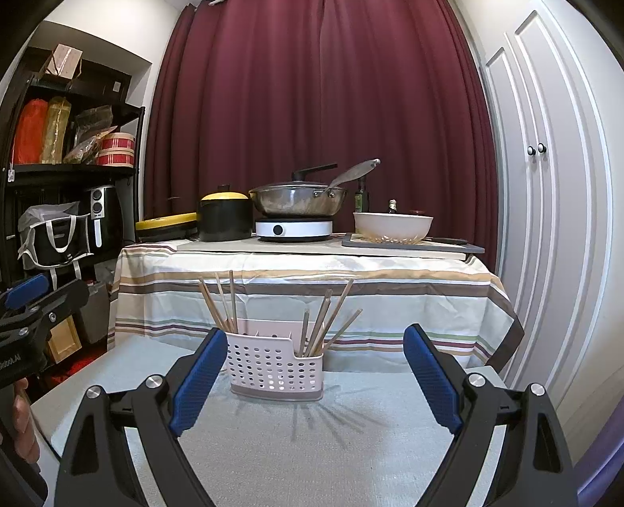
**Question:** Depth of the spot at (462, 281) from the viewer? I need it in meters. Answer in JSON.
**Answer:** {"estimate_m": 0.503}

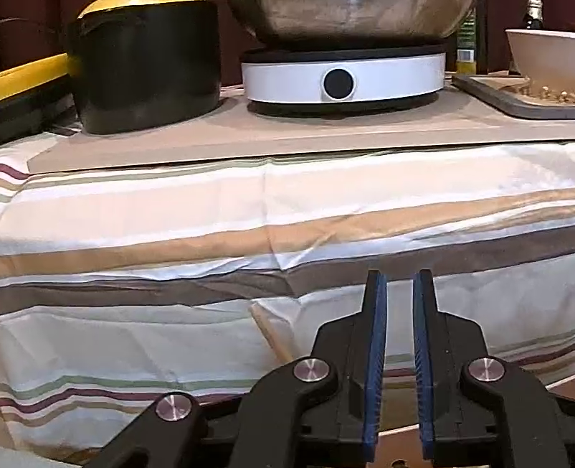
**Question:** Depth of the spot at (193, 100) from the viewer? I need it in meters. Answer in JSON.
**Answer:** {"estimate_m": 0.543}

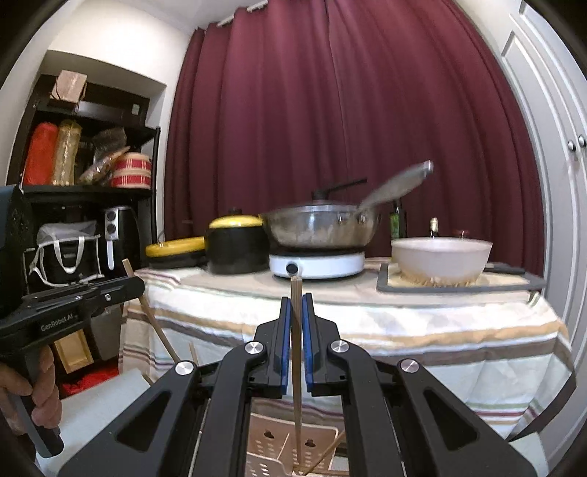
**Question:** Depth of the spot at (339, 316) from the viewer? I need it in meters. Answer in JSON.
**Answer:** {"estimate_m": 0.389}

